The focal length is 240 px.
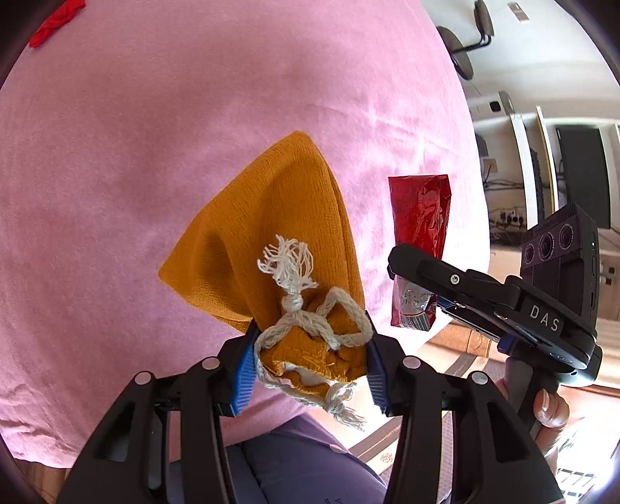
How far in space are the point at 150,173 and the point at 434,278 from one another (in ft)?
0.682

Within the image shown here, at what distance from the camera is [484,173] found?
3.623ft

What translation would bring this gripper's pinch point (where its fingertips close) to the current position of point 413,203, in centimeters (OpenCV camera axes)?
(6.2, -6.8, 0.1)

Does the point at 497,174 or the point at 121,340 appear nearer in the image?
the point at 121,340

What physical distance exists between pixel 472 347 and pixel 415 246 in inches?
39.12

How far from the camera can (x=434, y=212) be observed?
127 millimetres

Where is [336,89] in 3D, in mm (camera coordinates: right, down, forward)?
(29, -192, 221)

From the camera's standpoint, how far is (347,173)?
0.237m

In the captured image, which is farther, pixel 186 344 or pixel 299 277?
pixel 186 344

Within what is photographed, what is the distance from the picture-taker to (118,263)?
140 mm

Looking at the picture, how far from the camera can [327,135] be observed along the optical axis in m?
0.221

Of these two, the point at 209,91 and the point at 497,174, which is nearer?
the point at 209,91

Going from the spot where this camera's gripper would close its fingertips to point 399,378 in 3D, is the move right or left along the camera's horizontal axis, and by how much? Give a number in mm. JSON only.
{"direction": "right", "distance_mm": 31}

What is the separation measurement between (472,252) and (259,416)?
0.461 m

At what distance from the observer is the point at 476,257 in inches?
16.24

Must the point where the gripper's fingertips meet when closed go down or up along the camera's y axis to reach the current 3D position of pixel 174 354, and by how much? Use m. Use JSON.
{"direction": "down", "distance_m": 0.046}

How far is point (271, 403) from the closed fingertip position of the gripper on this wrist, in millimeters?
143

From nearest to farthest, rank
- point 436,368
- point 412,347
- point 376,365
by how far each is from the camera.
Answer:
point 376,365
point 412,347
point 436,368

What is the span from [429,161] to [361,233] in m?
0.182

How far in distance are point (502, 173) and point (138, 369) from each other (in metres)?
1.651

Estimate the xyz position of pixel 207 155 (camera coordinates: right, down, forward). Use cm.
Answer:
(-8.4, -8.5, 16.9)

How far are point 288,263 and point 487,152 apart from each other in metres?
1.603

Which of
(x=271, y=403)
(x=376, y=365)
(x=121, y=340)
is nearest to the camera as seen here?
(x=376, y=365)

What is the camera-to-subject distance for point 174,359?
0.165 metres

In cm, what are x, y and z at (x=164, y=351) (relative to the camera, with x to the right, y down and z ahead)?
(-12.2, 7.7, 16.0)

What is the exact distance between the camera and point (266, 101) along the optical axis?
0.610ft

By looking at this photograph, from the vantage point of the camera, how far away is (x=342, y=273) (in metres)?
0.099
